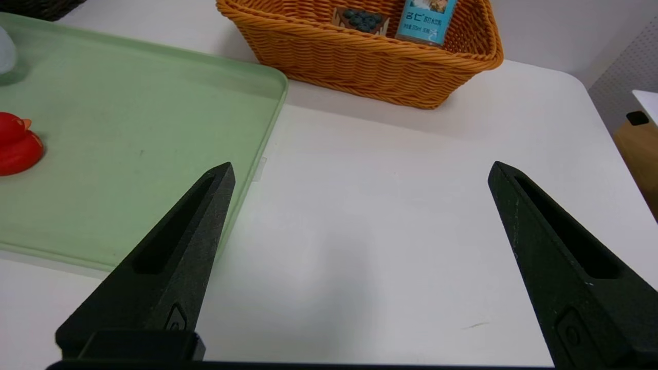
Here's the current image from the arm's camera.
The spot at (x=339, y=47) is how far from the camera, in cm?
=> 32.9
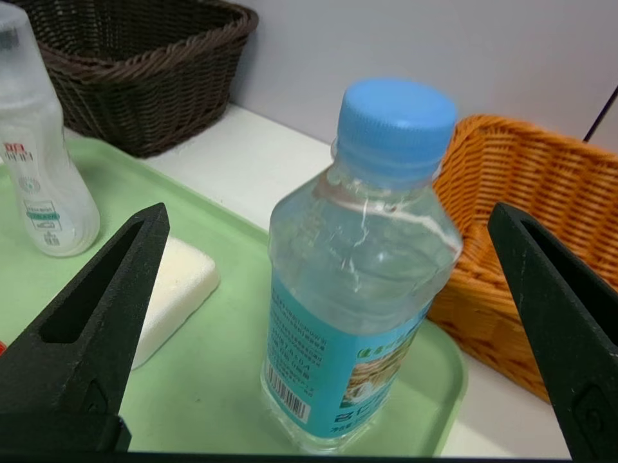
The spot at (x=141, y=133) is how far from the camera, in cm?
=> 36.2
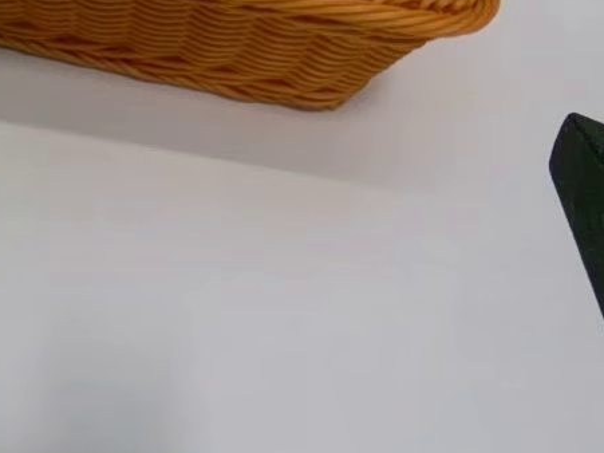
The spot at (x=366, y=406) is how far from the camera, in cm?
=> 32.6
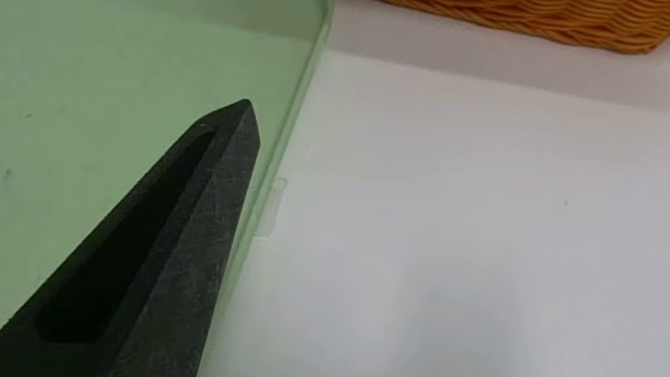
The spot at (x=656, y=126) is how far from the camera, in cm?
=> 34.8
